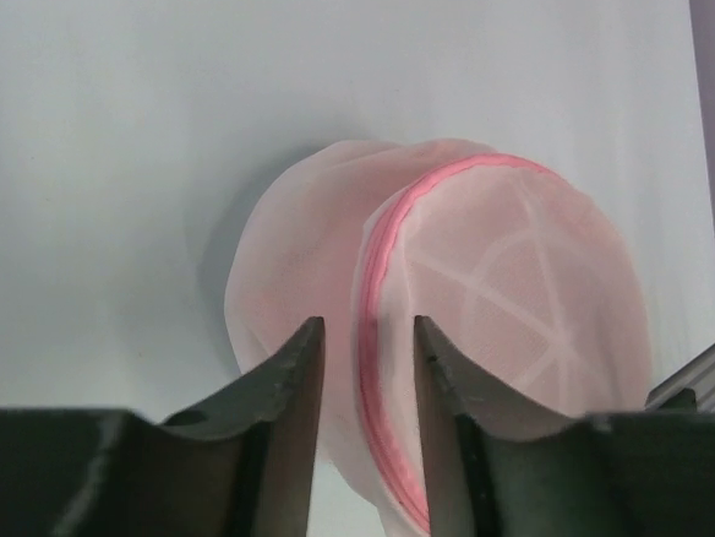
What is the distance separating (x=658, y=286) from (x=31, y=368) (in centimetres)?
57.4

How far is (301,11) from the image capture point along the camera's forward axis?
26.3 centimetres

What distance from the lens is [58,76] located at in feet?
0.640

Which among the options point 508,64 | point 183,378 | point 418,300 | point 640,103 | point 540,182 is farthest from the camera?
point 640,103

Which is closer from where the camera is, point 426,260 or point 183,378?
point 426,260

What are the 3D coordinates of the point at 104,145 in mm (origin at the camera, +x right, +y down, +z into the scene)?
(-106, -52, 204)

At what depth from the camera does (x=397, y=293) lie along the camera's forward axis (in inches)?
6.07

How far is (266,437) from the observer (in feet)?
0.233

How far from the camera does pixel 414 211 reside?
0.530ft

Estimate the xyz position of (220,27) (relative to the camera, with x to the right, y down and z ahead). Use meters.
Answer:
(-0.067, -0.118, 0.235)

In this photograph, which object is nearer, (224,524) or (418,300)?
(224,524)

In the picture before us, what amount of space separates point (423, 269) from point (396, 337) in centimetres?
2.7

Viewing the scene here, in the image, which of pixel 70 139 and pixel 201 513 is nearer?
pixel 201 513

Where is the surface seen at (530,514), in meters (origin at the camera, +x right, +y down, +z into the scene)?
(0.019, 0.027, 0.052)

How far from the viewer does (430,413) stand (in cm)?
11.2

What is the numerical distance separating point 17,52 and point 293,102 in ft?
0.391

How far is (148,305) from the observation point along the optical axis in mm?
212

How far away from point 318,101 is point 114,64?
0.102m

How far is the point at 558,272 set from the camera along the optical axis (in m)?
0.188

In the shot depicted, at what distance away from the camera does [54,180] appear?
193mm

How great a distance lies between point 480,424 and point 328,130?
22.9cm

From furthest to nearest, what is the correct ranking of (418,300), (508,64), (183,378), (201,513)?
(508,64), (183,378), (418,300), (201,513)

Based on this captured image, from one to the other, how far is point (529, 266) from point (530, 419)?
0.406 ft
